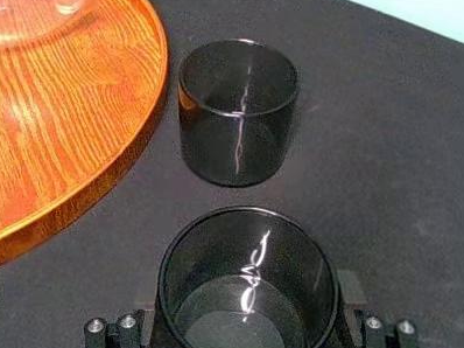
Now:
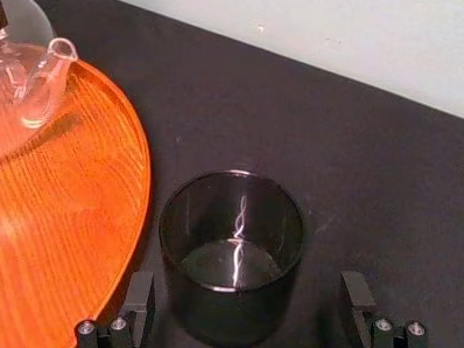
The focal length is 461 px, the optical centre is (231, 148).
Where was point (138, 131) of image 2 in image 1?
[156, 24]
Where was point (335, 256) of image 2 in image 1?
[323, 128]
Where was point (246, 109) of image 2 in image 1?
[252, 17]
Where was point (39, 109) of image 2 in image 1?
out of view
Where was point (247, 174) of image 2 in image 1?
[252, 42]
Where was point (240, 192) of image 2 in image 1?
[246, 60]
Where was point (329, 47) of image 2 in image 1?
out of view
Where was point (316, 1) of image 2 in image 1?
out of view
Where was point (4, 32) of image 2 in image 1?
out of view
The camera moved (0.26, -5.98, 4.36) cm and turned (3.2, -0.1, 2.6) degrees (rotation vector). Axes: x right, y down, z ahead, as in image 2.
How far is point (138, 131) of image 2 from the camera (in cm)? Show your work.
In image 1: (156, 24)
Lens distortion: small
Without the rotation = (156, 24) rotated by (-3.2, 0.1, -2.6) degrees = (153, 55)
Disparity in y = 55 - 131 = -76 px
Pixels from centre = 55 - 148 = -93 px
Depth = (focal length * move down - pixels from centre * move ahead) / disparity = (461 * (-5.98) - (-93) * 4.36) / (-76) = (-2756.78 - (-405.48)) / (-76) = -2351.3 / (-76) = 30.9 cm
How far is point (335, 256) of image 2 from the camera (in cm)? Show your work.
In image 1: (323, 128)
Lens distortion: small
Without the rotation = (323, 128) rotated by (-3.2, 0.1, -2.6) degrees = (323, 150)
Disparity in y = 150 - 256 = -106 px
Pixels from centre = 150 - 148 = 2 px
Depth = (focal length * move down - pixels from centre * move ahead) / disparity = (461 * (-5.98) - 2 * 4.36) / (-106) = (-2756.78 - 8.72) / (-106) = -2765.5 / (-106) = 26.1 cm
